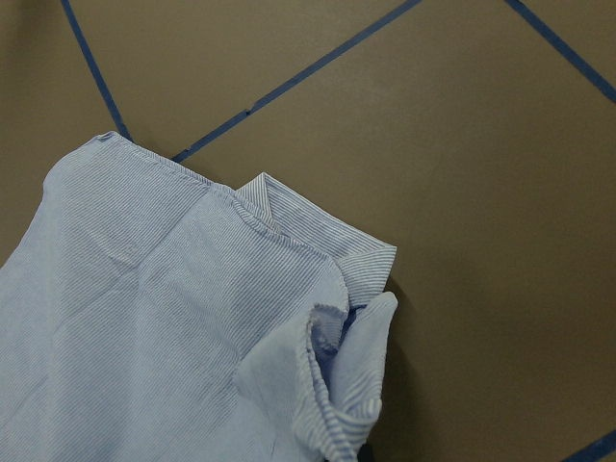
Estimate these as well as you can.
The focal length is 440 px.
<question>If I drew a straight line from the spot at (491,249) to the spot at (350,257), how long would it be? (in centimeters)</question>
<answer>11 cm</answer>
<question>Estimate how far from the lens the spot at (185,130) is. (in centimeters)</question>
<answer>47 cm</answer>
<question>distance from camera to the spot at (304,45)? (in centimeters)</question>
<answer>46 cm</answer>
<question>Of the spot at (180,71) and the spot at (7,322), which one is farther from the camera?</question>
<answer>The spot at (180,71)</answer>
<question>At what distance from the camera does the spot at (350,257) appear? (in centimeters)</question>
<answer>37 cm</answer>
<question>Is the spot at (19,251) nearer to the point the photo was taken from than the spot at (491,249)?</question>
<answer>No</answer>
